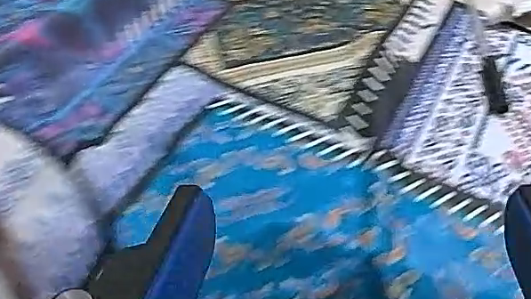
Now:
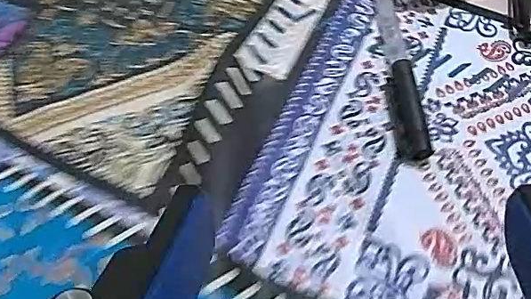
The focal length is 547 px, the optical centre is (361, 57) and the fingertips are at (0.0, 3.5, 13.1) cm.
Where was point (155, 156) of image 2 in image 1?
[335, 98]
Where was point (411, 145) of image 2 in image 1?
[496, 105]
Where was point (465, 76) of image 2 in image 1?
[528, 71]
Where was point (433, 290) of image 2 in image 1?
[511, 183]
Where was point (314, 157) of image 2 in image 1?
[438, 106]
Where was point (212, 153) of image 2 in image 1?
[378, 96]
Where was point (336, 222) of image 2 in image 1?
[453, 142]
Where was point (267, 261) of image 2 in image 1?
[412, 159]
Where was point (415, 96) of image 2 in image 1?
[497, 79]
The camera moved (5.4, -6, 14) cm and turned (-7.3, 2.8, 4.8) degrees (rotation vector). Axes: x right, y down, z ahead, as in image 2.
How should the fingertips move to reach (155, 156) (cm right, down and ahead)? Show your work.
Same point in image 1: (335, 98)
Lens distortion: too large to triangulate
Depth by eye ≈ 22.0 cm
Right of the camera ≈ -8.8 cm
Down from the camera ≈ 4.2 cm
Offset = (right, down, depth) − fingertips = (-8.8, 4.2, 22.0) − (0.0, 3.5, 13.1) = (-8.8, 0.7, 8.9) cm
If I closed now, would that point be between the fingertips? no
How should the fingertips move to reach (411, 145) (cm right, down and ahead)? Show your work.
Same point in image 1: (496, 105)
Lens distortion: small
Corrected for the turn = (496, 105) rotated by (7.3, -2.8, -4.8) degrees = (468, 25)
Shift in y = 25 − 145 = -120 px
Pixels from centre = 25 − 57 = -32 px
Depth = (focal length × move down − pixels from centre × move ahead) ÷ shift = (547 × (-6) − (-32) × 14) ÷ (-120) = (-3282 − (-448)) ÷ (-120) = -2834 ÷ (-120) = 23.6 cm
Right of the camera = (x − centre x) × depth ÷ focal length = (411 − 361) × 23.6 ÷ 547 = 2.2 cm
Down from the camera = (y − centre y) × depth ÷ focal length = (145 − 57) × 23.6 ÷ 547 = 3.8 cm
Offset = (right, down, depth) − fingertips = (2.2, 3.8, 23.6) − (0.0, 3.5, 13.1) = (2.2, 0.3, 10.5) cm
If I closed now, would that point be between the fingertips? no
